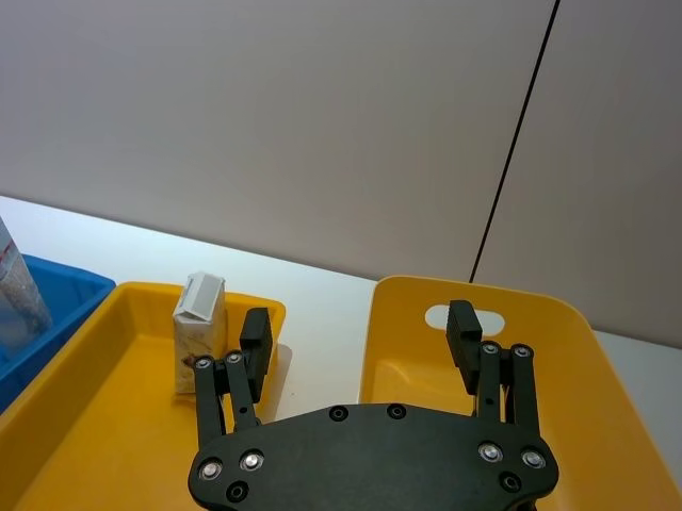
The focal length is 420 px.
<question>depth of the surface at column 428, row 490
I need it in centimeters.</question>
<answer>It's roughly 10.1 cm from the lens.</answer>
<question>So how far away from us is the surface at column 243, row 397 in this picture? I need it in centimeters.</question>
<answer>It's roughly 14.4 cm from the lens.</answer>
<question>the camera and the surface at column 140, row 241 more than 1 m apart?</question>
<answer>no</answer>
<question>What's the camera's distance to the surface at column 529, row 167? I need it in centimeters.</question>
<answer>Somewhere near 46.9 cm.</answer>
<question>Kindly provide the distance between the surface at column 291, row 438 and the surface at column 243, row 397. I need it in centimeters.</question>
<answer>Looks like 3.3 cm.</answer>
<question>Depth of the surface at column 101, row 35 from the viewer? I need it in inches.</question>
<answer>Looks like 19.7 in.</answer>
